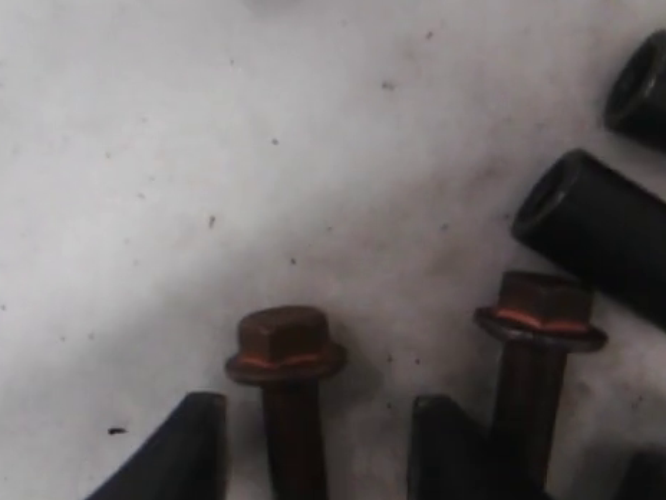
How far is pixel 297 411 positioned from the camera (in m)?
0.117

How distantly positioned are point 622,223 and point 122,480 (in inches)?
3.17

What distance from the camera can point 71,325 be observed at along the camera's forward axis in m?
0.127

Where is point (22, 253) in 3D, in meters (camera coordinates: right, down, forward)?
(-0.056, 0.001, 0.127)

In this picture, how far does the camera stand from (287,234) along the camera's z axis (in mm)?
126

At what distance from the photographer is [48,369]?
0.417 feet

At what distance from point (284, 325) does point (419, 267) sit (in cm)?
2.7

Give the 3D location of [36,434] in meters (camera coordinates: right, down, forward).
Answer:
(-0.054, 0.033, 0.128)

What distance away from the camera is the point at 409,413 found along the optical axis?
0.416 feet

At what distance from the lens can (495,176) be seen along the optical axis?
0.411 ft

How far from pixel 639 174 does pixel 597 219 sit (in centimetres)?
2.1

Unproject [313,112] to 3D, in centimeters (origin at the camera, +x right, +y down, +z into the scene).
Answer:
(-0.3, -2.4, 12.5)

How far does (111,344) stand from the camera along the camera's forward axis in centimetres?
12.7

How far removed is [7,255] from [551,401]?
97mm

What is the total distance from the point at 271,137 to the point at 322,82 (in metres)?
0.013

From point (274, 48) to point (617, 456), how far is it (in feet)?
0.305

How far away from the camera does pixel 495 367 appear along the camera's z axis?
0.415 feet

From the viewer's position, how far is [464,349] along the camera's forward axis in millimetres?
126
